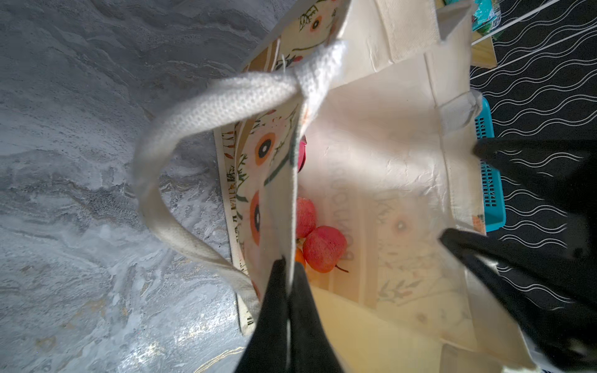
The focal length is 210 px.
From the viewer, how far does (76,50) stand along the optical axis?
27.0cm

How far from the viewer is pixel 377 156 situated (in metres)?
0.294

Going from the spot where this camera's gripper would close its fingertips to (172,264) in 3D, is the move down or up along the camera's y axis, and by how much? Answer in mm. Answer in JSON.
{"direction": "down", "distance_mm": 58}

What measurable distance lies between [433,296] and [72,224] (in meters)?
0.413

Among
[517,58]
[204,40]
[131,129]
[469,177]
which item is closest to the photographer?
[469,177]

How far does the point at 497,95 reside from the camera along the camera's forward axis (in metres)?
0.630

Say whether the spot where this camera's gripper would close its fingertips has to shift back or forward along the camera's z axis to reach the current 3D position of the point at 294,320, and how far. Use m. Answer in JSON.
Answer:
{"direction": "back", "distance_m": 0.026}

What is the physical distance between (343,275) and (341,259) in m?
0.022

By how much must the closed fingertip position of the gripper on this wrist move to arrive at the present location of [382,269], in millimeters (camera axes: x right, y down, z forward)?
(123, 68, 193)

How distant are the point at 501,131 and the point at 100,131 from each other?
95.1 cm

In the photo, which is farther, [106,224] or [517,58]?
[517,58]

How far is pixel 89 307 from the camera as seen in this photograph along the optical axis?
23.0 centimetres

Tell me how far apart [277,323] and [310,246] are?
8.85 inches

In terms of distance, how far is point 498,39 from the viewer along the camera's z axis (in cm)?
61.4

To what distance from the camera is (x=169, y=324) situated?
263mm

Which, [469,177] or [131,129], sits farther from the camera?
[131,129]

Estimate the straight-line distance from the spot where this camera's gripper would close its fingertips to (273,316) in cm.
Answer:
2.9

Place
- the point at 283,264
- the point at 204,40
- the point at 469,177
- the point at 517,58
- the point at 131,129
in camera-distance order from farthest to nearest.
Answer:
the point at 517,58, the point at 204,40, the point at 131,129, the point at 469,177, the point at 283,264

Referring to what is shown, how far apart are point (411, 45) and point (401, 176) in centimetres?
17.0

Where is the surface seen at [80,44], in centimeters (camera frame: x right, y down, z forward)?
(-28.1, -16.2, 27.3)

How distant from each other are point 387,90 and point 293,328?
0.245 metres

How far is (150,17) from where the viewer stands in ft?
1.062

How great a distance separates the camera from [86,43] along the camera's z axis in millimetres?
277

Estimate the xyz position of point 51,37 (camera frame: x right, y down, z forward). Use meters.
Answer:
(-0.305, -0.164, 0.260)

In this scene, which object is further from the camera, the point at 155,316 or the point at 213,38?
the point at 213,38

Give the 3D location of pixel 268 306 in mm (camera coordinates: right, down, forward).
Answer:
(-9, 41, 71)

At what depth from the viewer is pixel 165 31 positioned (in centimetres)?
33.0
